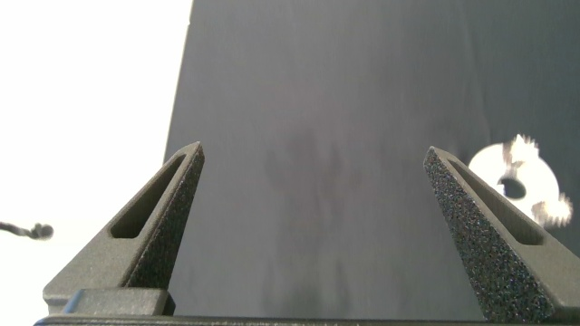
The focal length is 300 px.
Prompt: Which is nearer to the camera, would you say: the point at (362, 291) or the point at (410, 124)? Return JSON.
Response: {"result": "point at (362, 291)"}

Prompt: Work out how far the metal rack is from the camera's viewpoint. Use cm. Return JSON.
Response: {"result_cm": null}

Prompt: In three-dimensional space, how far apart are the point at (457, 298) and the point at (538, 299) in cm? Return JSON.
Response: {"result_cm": 45.6}

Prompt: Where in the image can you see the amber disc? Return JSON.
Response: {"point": null}

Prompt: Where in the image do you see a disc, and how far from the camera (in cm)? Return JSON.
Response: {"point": [525, 177], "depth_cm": 49.5}

